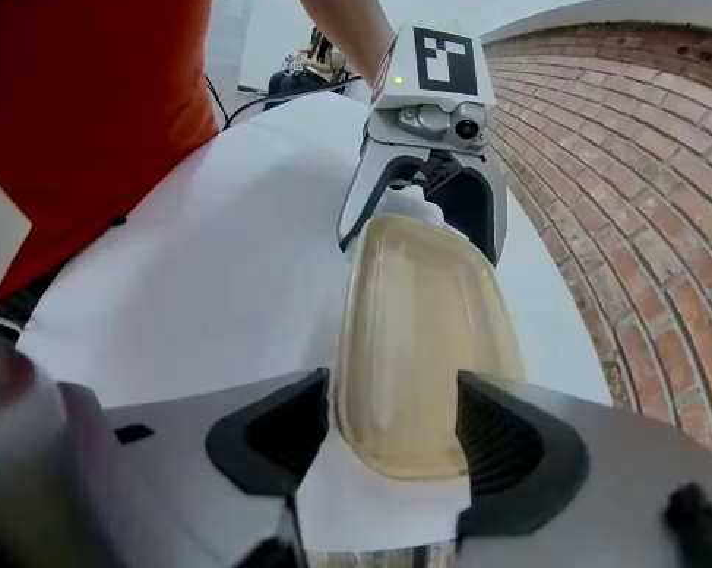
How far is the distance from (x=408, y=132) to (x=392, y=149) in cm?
2.1

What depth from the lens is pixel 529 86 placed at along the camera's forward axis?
1.962ft

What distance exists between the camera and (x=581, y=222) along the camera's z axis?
0.361 meters

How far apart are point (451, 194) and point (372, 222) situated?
4.38 inches

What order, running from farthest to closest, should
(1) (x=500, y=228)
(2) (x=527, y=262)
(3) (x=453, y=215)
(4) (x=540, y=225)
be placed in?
(4) (x=540, y=225) > (2) (x=527, y=262) > (3) (x=453, y=215) > (1) (x=500, y=228)

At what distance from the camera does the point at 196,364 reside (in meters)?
0.122

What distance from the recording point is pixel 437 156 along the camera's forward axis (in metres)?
0.167

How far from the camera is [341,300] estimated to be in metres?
0.175

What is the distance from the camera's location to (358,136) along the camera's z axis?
14.46 inches

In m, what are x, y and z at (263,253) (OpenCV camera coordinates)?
(-0.076, -0.024, 0.179)

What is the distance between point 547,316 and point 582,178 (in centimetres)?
46.9

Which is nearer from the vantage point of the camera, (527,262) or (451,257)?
(451,257)

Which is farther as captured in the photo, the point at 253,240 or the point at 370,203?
the point at 253,240

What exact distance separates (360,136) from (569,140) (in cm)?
65.5

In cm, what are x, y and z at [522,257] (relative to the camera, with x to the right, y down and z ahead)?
(27.6, -4.0, 30.5)

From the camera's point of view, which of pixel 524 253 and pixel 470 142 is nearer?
pixel 470 142

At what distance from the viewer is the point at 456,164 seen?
0.532 feet

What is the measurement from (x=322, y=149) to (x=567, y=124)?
788 mm

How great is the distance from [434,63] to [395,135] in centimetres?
6.3

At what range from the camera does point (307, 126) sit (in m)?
0.334

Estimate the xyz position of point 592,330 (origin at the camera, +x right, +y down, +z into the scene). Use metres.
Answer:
(0.468, 0.108, 0.296)

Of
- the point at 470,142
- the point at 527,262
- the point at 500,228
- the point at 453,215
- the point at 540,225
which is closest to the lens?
the point at 470,142

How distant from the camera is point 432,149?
0.157 m
